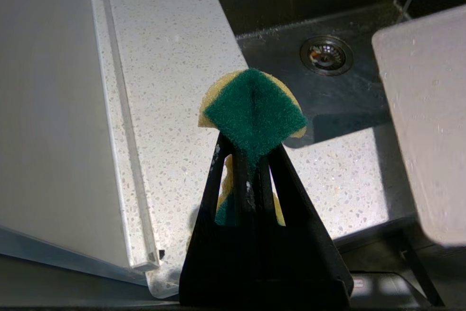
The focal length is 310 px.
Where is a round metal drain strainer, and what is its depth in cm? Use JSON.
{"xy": [326, 54], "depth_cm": 69.8}
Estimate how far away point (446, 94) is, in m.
0.279
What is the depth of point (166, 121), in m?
0.354
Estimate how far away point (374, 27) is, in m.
0.733
